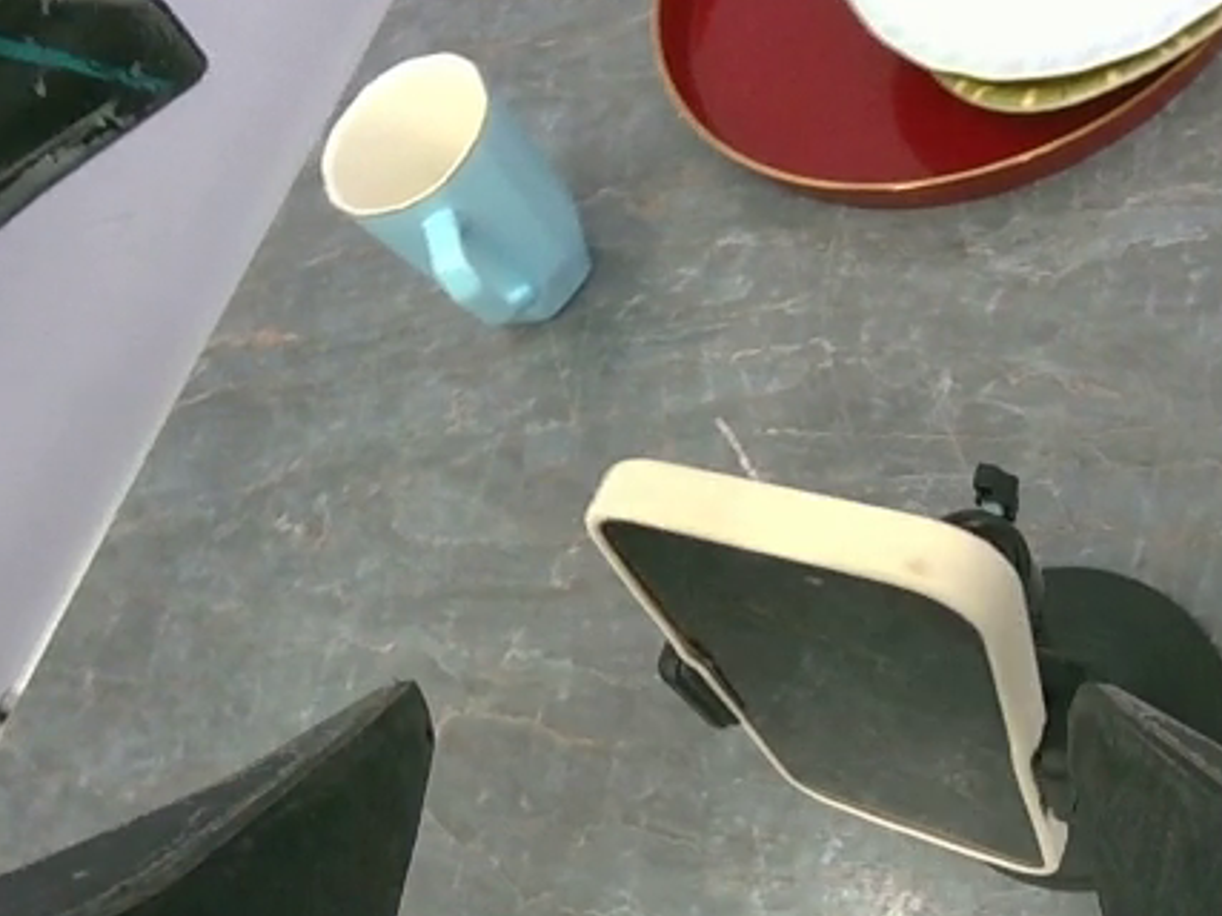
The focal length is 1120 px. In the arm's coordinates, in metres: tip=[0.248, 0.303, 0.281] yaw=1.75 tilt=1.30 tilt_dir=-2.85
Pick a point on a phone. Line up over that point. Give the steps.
Phone: at (859, 636)
Going straight down, the gripper lands at: (981, 865)
Error right in the image ≈ 0.005 m (measured in the arm's xy plane; from this camera angle, the point appears left of the landing spot)
Error up in the image ≈ 0.021 m
Image right, in the arm's axes = (cos(yaw), sin(yaw)) = (cos(1.75), sin(1.75)) = (-0.178, 0.984)
Image up, in the arm's axes = (-sin(yaw), cos(yaw)) = (-0.984, -0.178)
Move = error right × image right + error up × image up = 0.005 × (-0.178, 0.984) + 0.021 × (-0.984, -0.178) = (-0.022, 0.001) m
Target = tip + move = (0.248, 0.303) + (-0.022, 0.001) = (0.226, 0.304) m
Length of the move = √((-0.022)² + 0.001²) = 0.022 m
Lined up before moving (within 0.02 m)? 0.022 ≥ 0.02, so no
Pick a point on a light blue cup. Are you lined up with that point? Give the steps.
Light blue cup: at (453, 207)
Going straight down, the gripper lands at: (981, 865)
Error right in the image ≈ -0.195 m
Error up in the image ≈ 0.276 m
Image right, in the arm's axes = (cos(yaw), sin(yaw)) = (cos(1.75), sin(1.75)) = (-0.178, 0.984)
Image up, in the arm's axes = (-sin(yaw), cos(yaw)) = (-0.984, -0.178)
Move = error right × image right + error up × image up = -0.195 × (-0.178, 0.984) + 0.276 × (-0.984, -0.178) = (-0.237, -0.241) m
Target = tip + move = (0.248, 0.303) + (-0.237, -0.241) = (0.011, 0.062) m
Length of the move = √((-0.237)² + (-0.241)²) = 0.338 m
Lined up (within 0.02 m)? 0.338 ≥ 0.02, so no
